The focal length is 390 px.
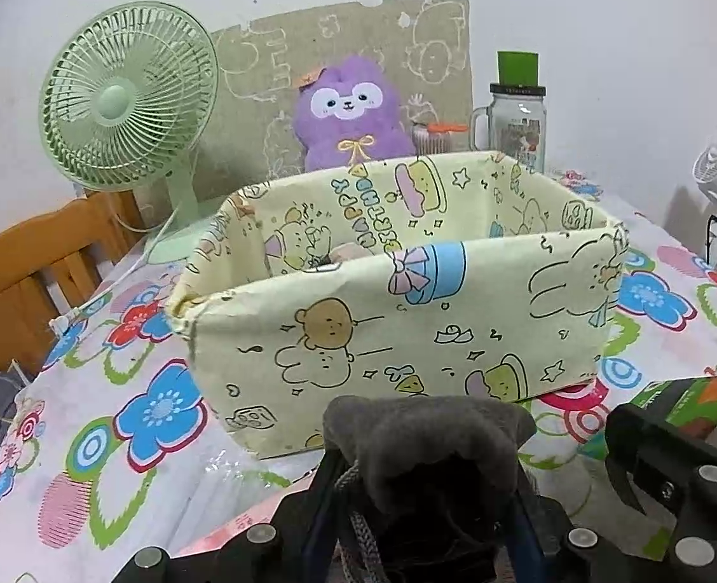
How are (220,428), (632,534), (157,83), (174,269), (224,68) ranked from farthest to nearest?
(224,68) > (174,269) > (157,83) > (220,428) > (632,534)

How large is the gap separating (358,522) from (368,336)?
0.246 feet

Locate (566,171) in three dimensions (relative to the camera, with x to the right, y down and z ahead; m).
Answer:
(0.317, -0.204, 0.538)

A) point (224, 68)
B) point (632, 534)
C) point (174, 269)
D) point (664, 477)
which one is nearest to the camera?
point (664, 477)

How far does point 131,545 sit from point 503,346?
0.711 feet

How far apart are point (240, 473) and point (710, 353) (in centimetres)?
31.2

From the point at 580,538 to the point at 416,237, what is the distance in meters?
0.244

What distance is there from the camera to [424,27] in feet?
1.574

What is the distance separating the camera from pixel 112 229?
0.560 m

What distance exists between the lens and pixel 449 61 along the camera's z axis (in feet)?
1.671

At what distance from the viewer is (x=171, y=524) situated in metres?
0.161

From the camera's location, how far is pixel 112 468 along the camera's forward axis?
198mm

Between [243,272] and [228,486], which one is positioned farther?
[243,272]

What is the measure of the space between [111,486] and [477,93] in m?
0.639

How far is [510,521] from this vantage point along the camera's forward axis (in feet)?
0.262

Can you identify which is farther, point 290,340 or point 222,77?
point 222,77

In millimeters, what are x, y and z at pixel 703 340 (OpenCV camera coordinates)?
(245, 24, 199)

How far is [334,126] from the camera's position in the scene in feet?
1.493

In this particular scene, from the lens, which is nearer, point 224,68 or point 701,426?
point 701,426

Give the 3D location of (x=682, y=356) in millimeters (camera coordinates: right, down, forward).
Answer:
(212, 34, 191)

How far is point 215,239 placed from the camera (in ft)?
0.656

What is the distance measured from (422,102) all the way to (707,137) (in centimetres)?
60.7

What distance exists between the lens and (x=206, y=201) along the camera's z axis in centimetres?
56.8
